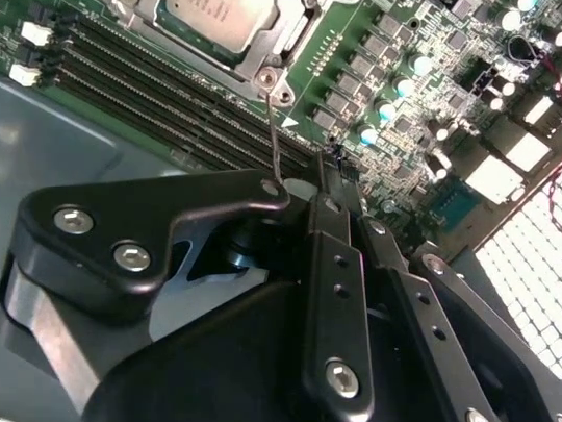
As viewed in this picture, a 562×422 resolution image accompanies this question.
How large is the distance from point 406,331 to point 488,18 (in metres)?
0.162

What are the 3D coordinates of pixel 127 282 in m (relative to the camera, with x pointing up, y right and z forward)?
(-0.012, -0.025, 0.069)

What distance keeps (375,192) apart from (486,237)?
6.1 centimetres

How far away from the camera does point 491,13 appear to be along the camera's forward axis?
6.98 inches

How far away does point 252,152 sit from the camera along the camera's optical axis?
21.7 cm

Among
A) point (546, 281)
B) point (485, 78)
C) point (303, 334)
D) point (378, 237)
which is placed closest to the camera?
point (303, 334)

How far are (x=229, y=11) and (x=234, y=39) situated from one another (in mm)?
11

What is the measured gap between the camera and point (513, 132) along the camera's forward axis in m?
0.186

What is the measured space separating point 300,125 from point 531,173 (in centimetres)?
11.3

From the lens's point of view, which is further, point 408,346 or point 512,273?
point 512,273

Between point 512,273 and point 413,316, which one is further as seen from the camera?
point 512,273

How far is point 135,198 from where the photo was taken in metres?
0.087

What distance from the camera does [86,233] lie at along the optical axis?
7.3 centimetres

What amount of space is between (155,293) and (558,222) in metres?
0.166

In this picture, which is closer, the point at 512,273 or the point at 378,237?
the point at 378,237

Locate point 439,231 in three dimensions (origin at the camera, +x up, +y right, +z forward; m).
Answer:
(-0.012, 0.090, 0.229)

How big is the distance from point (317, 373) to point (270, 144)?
6.40 inches

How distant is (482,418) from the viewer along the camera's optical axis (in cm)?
6.6

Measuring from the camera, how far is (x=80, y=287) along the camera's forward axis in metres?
0.070

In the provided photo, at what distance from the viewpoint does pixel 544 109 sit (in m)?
0.184

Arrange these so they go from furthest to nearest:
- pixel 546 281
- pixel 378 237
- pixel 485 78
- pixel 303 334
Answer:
1. pixel 485 78
2. pixel 546 281
3. pixel 378 237
4. pixel 303 334

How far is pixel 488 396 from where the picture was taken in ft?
0.293

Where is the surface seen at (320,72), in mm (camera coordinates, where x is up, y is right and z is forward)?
(66, 19, 195)
